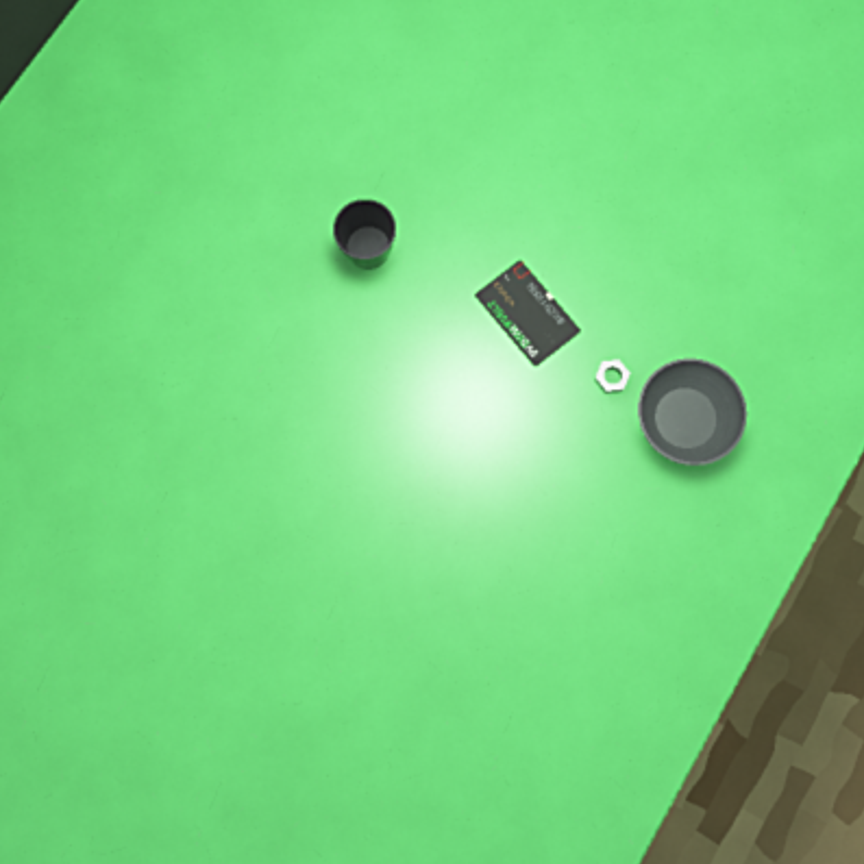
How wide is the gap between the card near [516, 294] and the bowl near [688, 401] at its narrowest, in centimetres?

7.7 cm.

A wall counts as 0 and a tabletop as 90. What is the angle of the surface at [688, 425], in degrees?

90°.

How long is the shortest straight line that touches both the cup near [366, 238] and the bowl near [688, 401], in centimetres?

24.4 cm.

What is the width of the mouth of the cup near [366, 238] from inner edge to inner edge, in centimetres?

5.1 cm.

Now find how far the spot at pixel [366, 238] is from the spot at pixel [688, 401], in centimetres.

31.7 cm.

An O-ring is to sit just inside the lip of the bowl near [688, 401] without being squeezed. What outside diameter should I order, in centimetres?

8.7 cm.

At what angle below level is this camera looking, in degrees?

79°.

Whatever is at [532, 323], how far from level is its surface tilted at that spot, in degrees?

0°.

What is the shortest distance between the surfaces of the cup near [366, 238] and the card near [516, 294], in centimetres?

8.3 cm.

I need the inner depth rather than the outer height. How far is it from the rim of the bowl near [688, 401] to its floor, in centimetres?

3.0 cm.

